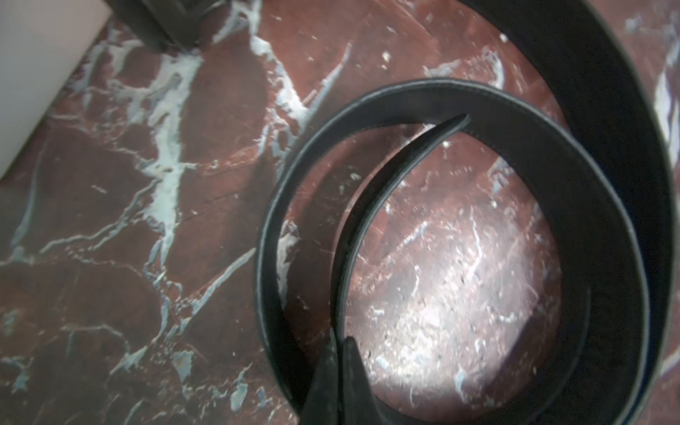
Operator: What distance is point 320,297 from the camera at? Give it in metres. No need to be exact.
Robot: 0.13
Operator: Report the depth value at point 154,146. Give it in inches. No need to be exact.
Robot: 5
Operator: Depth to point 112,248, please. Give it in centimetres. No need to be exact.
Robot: 12
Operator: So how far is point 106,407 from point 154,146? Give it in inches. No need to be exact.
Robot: 5
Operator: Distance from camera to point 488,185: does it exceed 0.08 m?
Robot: yep
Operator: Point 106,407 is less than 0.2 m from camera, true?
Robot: yep
